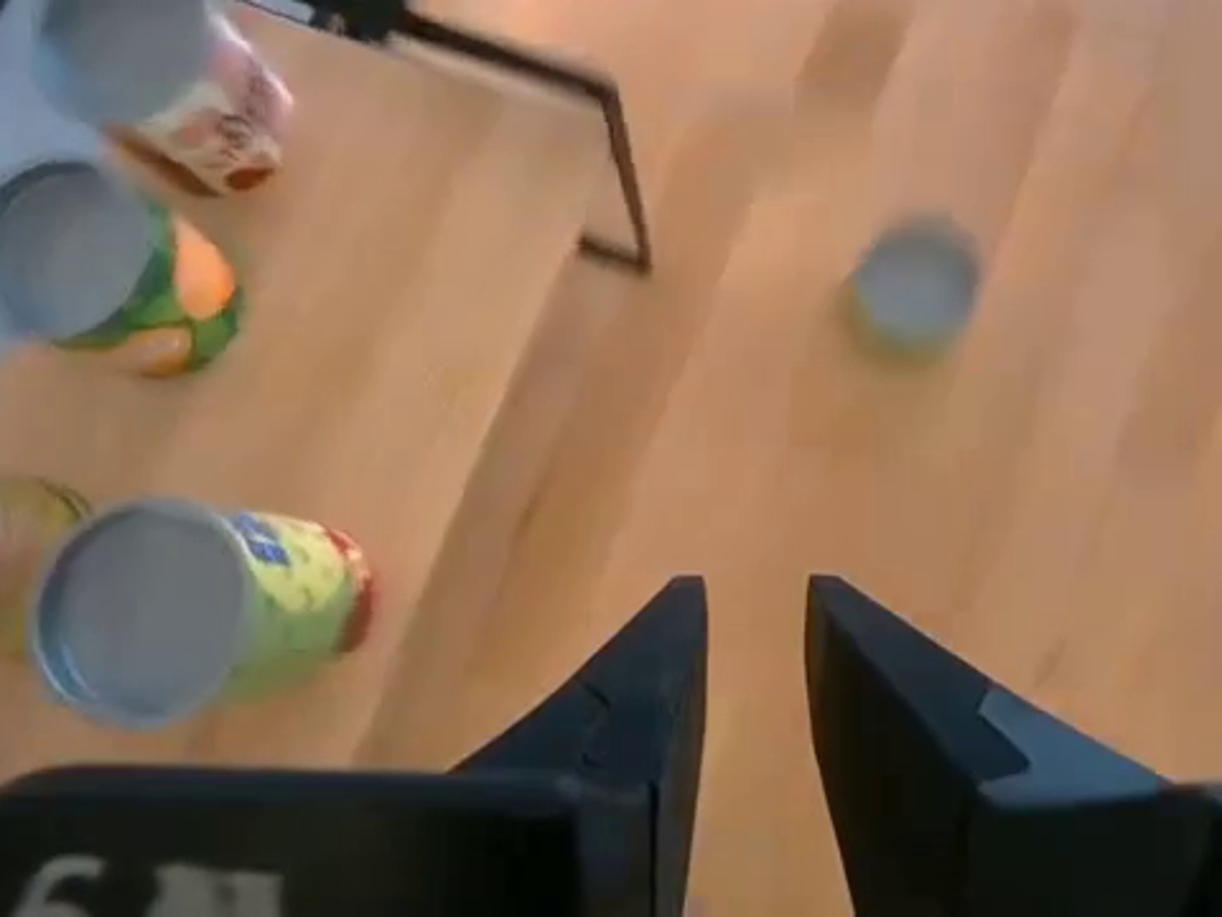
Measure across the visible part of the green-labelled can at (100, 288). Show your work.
Real span ≈ 5.6 cm
Edges: (82, 350), (132, 189)
Span in pixels = sqrt((132 - 82)^2 + (350 - 189)^2) = 169 px
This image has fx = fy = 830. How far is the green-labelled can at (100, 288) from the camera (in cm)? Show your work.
Depth = focal length * real span / span in pixels = 830 * 5.6 / 169 = 27.5 cm
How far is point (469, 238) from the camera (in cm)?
32.5
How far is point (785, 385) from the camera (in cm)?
46.2
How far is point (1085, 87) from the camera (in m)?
0.479
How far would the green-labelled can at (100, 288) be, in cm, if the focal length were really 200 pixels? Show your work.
Depth = focal length * real span / span in pixels = 200 * 5.6 / 169 = 6.6 cm
